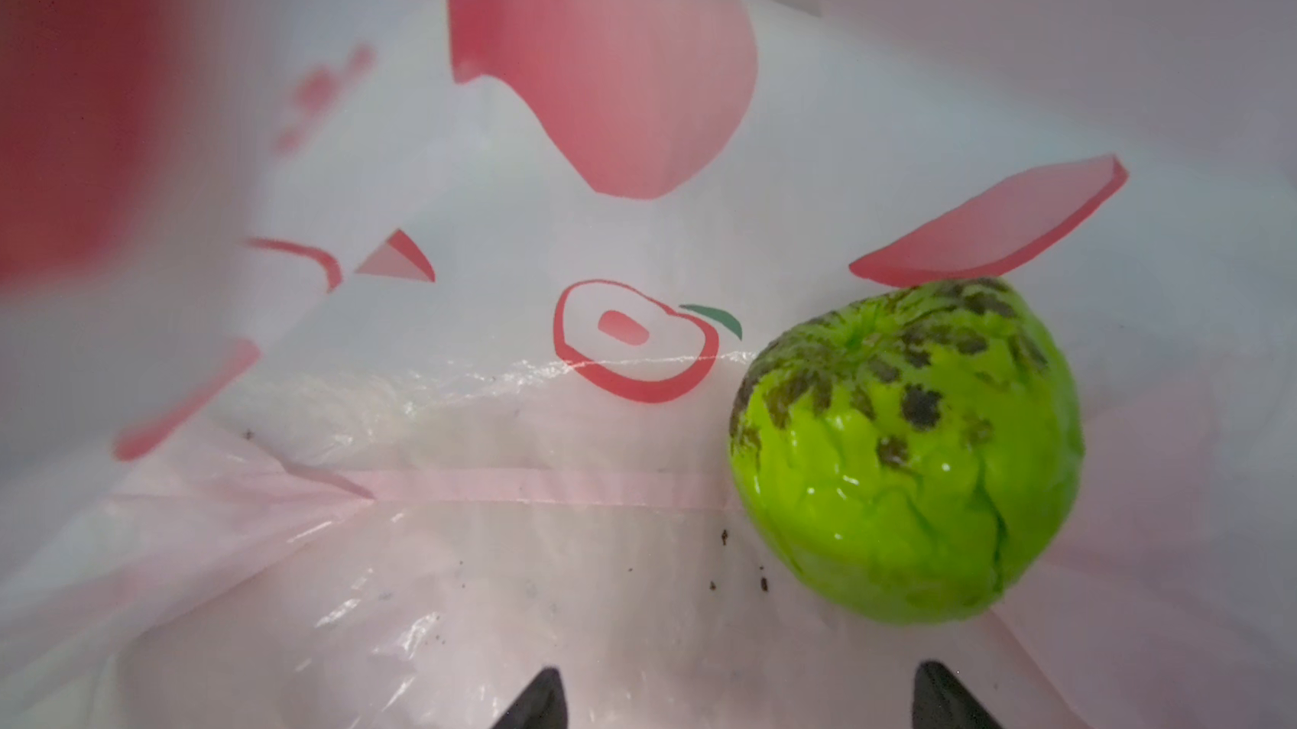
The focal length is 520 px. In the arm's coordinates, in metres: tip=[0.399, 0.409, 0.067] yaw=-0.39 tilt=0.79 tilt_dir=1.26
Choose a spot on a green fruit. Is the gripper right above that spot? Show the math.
Green fruit: pixel (906, 457)
Going straight down, the gripper lands at: (742, 643)
Gap right in the image ≈ 0.035 m
Gap up in the image ≈ 0.037 m
Image right, in the arm's axes = (cos(yaw), sin(yaw)) = (cos(-0.39), sin(-0.39)) = (0.925, -0.380)
Image up, in the arm's axes = (-sin(yaw), cos(yaw)) = (0.380, 0.925)
Move = gap right × image right + gap up × image up = 0.035 × (0.925, -0.380) + 0.037 × (0.380, 0.925) = (0.046, 0.021) m
Goal = tip + move = (0.399, 0.409) + (0.046, 0.021) = (0.445, 0.430) m
Length of the move = √(0.046² + 0.021²) = 0.051 m
Lined up (within 0.02 m)? 0.051 ≥ 0.02, so no
